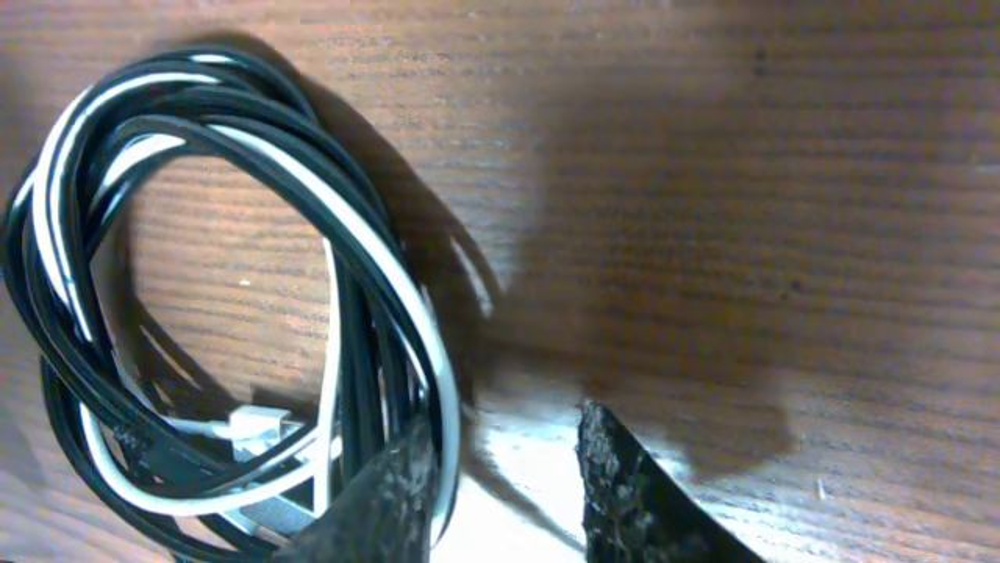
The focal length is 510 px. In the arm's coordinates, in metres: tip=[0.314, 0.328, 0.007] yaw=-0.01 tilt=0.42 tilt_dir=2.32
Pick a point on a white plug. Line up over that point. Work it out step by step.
White plug: pixel (258, 426)
Going straight down, the gripper lands at: (514, 434)
Gap right in the picture ~ -0.064 m
Gap up in the picture ~ -0.006 m
Picture right, in the arm's axes = (cos(yaw), sin(yaw)) = (cos(-0.01), sin(-0.01)) = (1.000, -0.010)
Picture up, in the arm's axes = (-sin(yaw), cos(yaw)) = (0.010, 1.000)
Move = gap right * picture right + gap up * picture up = -0.064 * (1.000, -0.010) + (-0.006) * (0.010, 1.000) = (-0.064, -0.005) m
Target = tip + move = (0.314, 0.328) + (-0.064, -0.005) = (0.250, 0.323) m
Length of the move = sqrt((-0.064)**2 + (-0.005)**2) = 0.064 m
Lined up to begin with (within 0.02 m)? 0.064 >= 0.02, so no
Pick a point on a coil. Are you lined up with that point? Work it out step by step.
Coil: pixel (236, 315)
Going straight down, the gripper lands at: (514, 434)
Gap right in the picture ~ -0.071 m
Gap up in the picture ~ 0.021 m
Picture right, in the arm's axes = (cos(yaw), sin(yaw)) = (cos(-0.01), sin(-0.01)) = (1.000, -0.010)
Picture up, in the arm's axes = (-sin(yaw), cos(yaw)) = (0.010, 1.000)
Move = gap right * picture right + gap up * picture up = -0.071 * (1.000, -0.010) + 0.021 * (0.010, 1.000) = (-0.071, 0.022) m
Target = tip + move = (0.314, 0.328) + (-0.071, 0.022) = (0.243, 0.350) m
Length of the move = sqrt((-0.071)**2 + 0.022**2) = 0.074 m
Lined up (within 0.02 m)? 0.074 >= 0.02, so no
